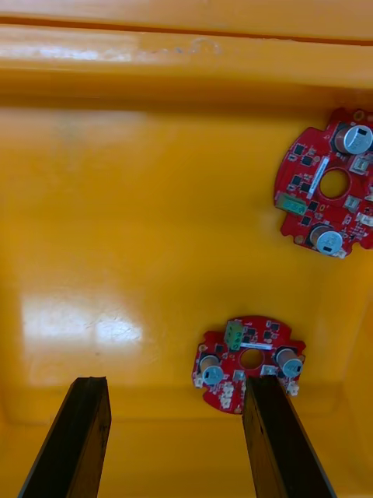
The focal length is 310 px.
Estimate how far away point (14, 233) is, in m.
0.205
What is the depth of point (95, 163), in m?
0.191
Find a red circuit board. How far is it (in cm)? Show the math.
Pixel: (267, 336)
Edges: (192, 380), (304, 343)
Size in the image = √((304 - 192)² + (380 - 343)²) = 118 px
Actual size ≈ 9.5 cm
Distance from the camera = focal length × actual size / size in the image = 310 × 9.5 / 118 = 25.0 cm
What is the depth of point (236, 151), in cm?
19.4
